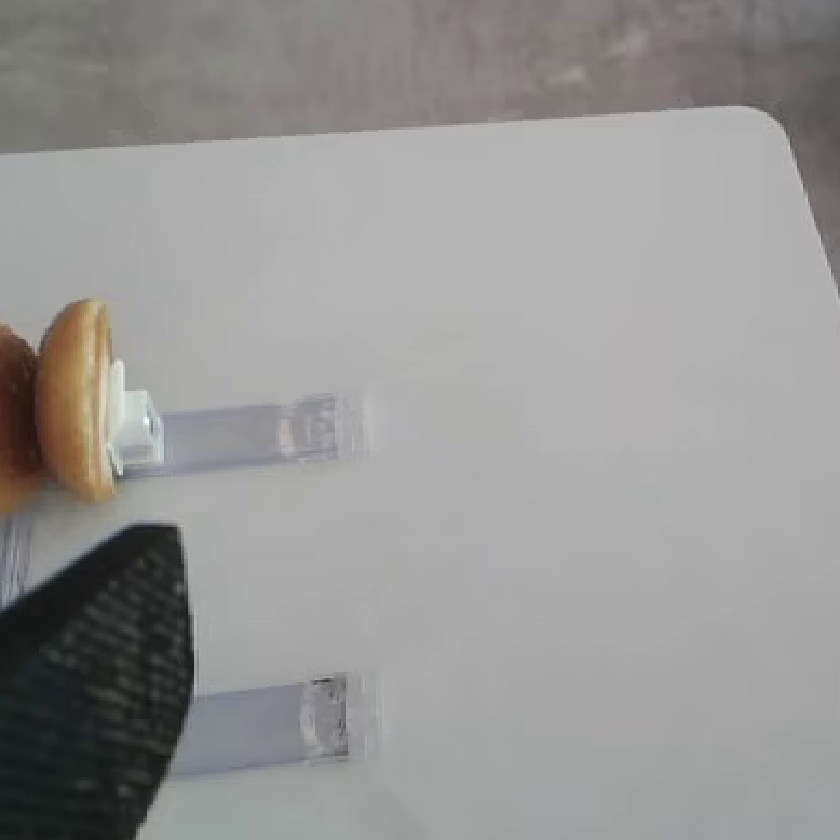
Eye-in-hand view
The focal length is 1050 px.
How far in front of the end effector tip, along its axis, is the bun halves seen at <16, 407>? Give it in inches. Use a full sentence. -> For the fingertips to be even with the bun halves seen at <16, 407>, the arm must advance 13.2 inches.
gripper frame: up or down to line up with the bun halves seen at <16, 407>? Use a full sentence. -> In the gripper's frame, pointing straight at the bun halves seen at <16, 407> requires the gripper to move down.
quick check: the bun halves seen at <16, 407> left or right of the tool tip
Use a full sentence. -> To bring the tool in line with the bun halves seen at <16, 407>, nudge it left.
